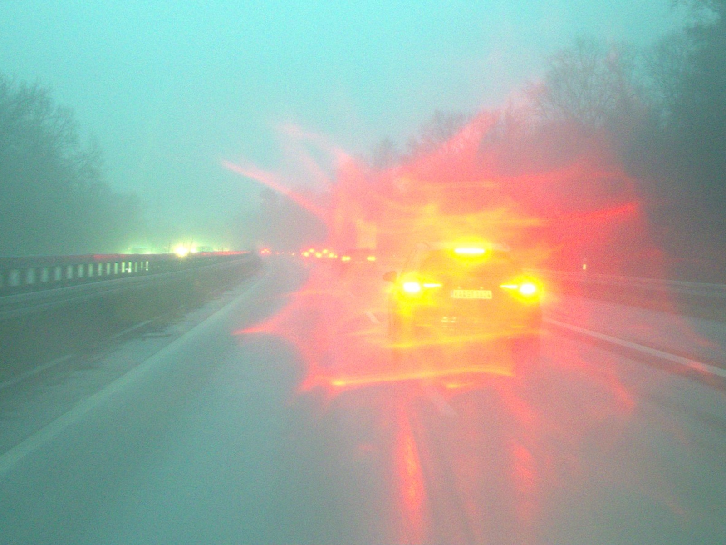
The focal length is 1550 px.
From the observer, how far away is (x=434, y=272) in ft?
59.3

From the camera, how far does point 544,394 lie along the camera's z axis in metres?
17.9

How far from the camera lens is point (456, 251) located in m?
18.1

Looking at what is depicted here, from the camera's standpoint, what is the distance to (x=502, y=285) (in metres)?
18.0

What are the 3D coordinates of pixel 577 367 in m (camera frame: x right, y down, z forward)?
(2.47, 1.09, 17.93)

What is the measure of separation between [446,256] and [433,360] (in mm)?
1201

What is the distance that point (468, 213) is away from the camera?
1800cm

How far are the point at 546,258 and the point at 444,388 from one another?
1.89 metres

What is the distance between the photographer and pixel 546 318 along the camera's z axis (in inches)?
708

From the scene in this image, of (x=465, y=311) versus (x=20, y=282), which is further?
(x=20, y=282)

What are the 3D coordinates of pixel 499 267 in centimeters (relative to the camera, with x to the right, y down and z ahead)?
(158, -5, 1806)

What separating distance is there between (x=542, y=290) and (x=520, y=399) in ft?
4.20

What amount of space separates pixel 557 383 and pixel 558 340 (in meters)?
0.50

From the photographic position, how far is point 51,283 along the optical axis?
2464cm

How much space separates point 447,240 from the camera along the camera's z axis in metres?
18.1

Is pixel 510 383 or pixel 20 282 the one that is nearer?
pixel 510 383

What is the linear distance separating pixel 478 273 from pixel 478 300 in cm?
32

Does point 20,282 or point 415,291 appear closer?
point 415,291

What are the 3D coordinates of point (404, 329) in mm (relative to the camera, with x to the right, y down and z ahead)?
(478, 642, 17808)

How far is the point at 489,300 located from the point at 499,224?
2.94 ft

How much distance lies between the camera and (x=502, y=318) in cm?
1799
